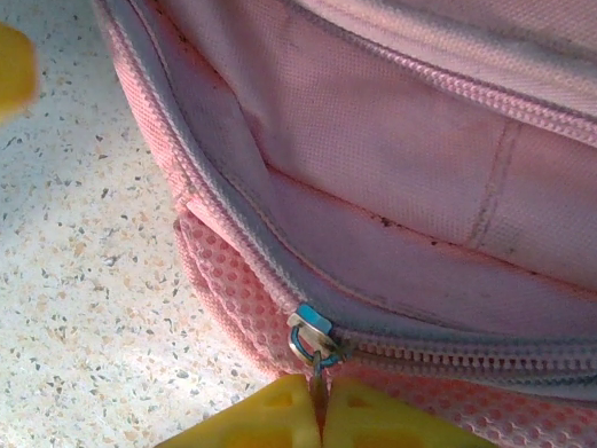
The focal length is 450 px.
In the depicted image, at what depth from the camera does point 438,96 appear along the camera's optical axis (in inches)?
5.05

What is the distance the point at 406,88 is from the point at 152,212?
10.4 centimetres

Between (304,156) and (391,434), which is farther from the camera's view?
(304,156)

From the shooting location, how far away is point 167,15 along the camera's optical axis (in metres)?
0.135

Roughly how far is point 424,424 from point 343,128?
8.5 cm

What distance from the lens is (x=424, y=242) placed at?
0.128 metres

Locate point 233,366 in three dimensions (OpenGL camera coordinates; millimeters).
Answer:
(-24, -53, -167)

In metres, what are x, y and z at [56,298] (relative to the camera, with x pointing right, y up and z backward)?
(-0.097, -0.030, -0.182)

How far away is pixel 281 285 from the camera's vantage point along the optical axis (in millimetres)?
104

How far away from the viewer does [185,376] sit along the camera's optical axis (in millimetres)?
170

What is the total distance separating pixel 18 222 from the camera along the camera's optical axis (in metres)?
0.187

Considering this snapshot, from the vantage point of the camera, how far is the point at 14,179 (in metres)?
0.188

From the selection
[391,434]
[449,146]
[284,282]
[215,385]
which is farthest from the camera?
[215,385]

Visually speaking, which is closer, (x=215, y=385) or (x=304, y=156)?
(x=304, y=156)

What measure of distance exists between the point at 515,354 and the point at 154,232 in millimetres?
133

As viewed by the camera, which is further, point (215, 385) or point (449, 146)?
point (215, 385)

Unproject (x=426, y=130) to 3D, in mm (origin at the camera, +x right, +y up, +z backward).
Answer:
(37, 27, -128)

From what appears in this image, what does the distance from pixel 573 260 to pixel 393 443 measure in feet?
0.260

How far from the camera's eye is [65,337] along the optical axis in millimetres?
181

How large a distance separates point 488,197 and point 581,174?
2.5cm

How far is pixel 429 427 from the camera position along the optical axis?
68 millimetres

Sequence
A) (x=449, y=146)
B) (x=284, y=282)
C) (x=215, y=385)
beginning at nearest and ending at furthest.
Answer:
(x=284, y=282) < (x=449, y=146) < (x=215, y=385)

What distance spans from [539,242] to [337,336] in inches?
2.49
